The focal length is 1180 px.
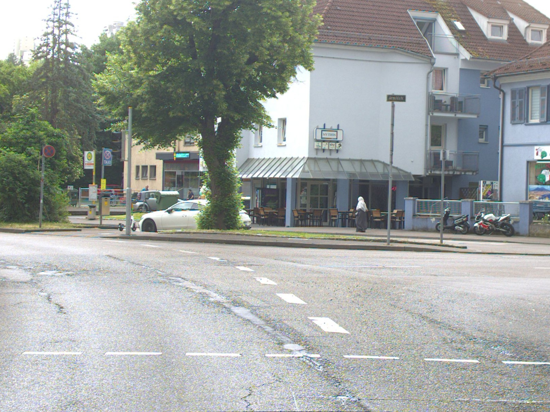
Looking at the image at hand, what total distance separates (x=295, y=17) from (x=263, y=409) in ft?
87.2

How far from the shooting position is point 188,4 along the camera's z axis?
108 feet

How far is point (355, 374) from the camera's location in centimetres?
956

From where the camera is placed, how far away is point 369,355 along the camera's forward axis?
1083cm

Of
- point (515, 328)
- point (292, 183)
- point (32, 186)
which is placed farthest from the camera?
point (292, 183)

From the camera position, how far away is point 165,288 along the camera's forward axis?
17328 mm

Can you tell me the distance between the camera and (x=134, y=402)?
820 cm

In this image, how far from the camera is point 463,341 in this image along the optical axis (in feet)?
39.7

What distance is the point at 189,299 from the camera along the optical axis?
15.8 m

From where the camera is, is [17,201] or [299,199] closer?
[17,201]

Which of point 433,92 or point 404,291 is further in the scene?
point 433,92

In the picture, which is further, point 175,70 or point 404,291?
point 175,70

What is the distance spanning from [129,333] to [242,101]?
26.9 metres

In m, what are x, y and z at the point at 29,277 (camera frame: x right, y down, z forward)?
(-3.96, 1.15, 19.04)

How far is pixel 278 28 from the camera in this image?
1400 inches

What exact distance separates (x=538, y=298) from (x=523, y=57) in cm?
4445

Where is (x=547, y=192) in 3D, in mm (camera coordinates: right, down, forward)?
(12182, -625, 52534)

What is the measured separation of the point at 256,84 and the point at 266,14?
4407 millimetres

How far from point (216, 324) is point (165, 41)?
22892 millimetres

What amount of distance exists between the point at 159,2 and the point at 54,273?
17039 mm

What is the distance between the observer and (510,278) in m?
22.6

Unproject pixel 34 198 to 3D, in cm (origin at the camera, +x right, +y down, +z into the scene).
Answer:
(-903, -29, 4434)

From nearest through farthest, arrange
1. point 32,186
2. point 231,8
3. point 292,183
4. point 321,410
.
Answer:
point 321,410 → point 231,8 → point 32,186 → point 292,183
